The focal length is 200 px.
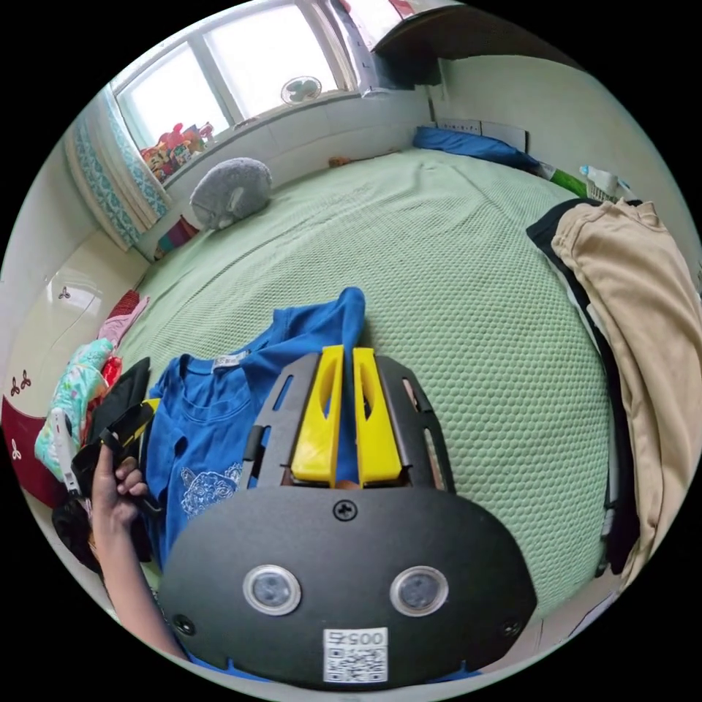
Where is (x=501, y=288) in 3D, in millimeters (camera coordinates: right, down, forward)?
(153, -69, 172)

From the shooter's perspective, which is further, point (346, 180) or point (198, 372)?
point (346, 180)

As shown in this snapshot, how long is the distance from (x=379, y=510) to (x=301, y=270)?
0.307 metres

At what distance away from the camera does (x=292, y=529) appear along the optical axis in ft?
0.128

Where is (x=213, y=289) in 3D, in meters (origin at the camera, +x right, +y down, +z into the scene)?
(-0.304, -0.142, 0.368)

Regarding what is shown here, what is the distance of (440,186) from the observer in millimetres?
355

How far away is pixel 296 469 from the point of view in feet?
0.196

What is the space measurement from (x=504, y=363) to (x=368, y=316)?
0.440 ft

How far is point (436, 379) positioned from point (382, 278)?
5.36 inches

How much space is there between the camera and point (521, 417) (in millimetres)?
117

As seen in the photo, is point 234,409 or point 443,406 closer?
point 443,406

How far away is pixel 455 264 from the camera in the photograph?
0.671 feet

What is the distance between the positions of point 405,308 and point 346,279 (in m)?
0.095

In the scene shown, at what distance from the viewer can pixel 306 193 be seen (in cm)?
61.5

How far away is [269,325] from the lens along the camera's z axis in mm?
251

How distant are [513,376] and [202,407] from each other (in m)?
0.332

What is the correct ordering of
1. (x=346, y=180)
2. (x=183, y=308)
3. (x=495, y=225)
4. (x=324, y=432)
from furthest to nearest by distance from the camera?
(x=346, y=180)
(x=183, y=308)
(x=495, y=225)
(x=324, y=432)

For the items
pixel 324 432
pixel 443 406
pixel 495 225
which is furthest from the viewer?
pixel 495 225

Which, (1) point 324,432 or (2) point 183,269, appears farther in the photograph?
(2) point 183,269

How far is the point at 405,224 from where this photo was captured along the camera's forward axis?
0.280 metres

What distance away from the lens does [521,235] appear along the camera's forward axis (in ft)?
0.676

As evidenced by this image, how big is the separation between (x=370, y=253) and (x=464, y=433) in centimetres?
24.5

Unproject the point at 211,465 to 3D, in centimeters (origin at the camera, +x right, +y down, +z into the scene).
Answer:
(-15.4, 12.0, 17.0)
